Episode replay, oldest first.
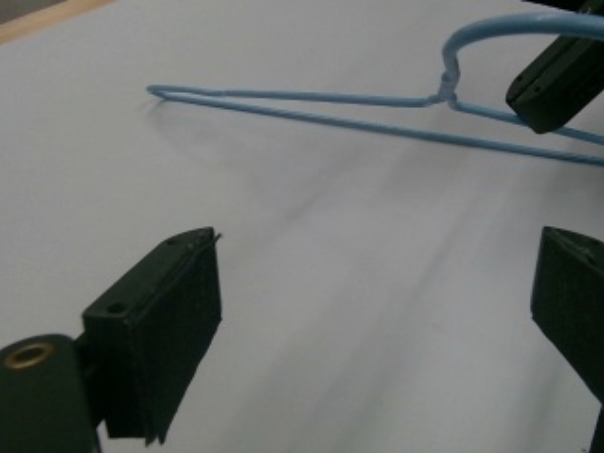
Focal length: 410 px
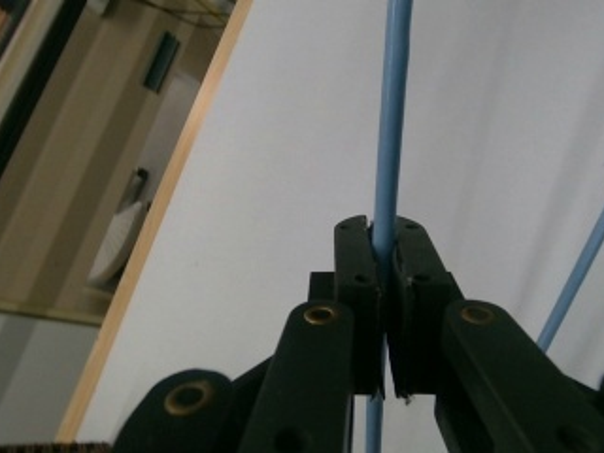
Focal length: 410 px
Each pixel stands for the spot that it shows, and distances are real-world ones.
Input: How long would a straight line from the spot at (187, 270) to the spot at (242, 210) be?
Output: Around 80 millimetres
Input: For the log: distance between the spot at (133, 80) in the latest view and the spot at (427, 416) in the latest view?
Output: Around 1476 millimetres
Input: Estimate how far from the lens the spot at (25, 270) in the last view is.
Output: Around 1252 millimetres
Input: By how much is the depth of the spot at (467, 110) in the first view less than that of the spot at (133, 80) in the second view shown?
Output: 1112 millimetres
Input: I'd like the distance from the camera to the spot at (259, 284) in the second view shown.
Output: Around 300 millimetres
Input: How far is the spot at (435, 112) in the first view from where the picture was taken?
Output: Around 289 millimetres
